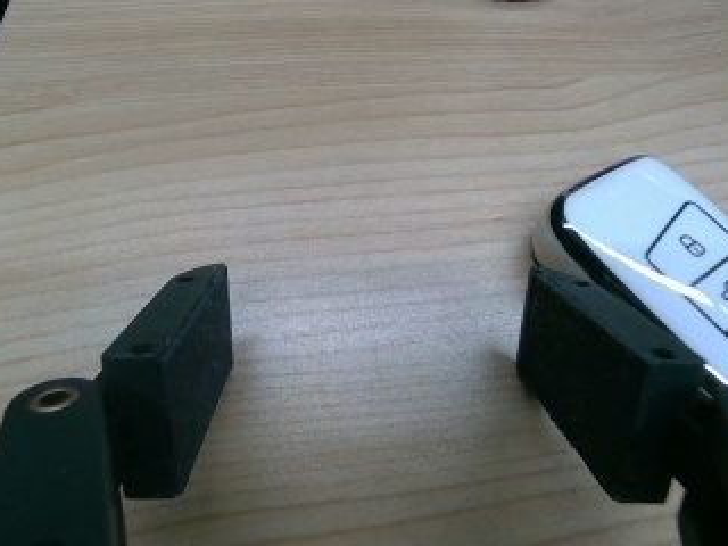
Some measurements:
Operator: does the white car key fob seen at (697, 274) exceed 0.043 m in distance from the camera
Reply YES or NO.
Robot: YES.
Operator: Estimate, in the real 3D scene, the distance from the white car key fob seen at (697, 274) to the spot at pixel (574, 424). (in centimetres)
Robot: A straight line from the white car key fob seen at (697, 274) to the spot at pixel (574, 424) would be 4.9 cm long.
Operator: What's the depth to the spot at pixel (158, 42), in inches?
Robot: Along the camera's viewing axis, the spot at pixel (158, 42) is 6.2 in out.
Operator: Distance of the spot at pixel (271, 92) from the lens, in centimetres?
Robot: The estimated depth of the spot at pixel (271, 92) from the camera is 14.9 cm.
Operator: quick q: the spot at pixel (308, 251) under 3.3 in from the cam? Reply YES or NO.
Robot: NO.
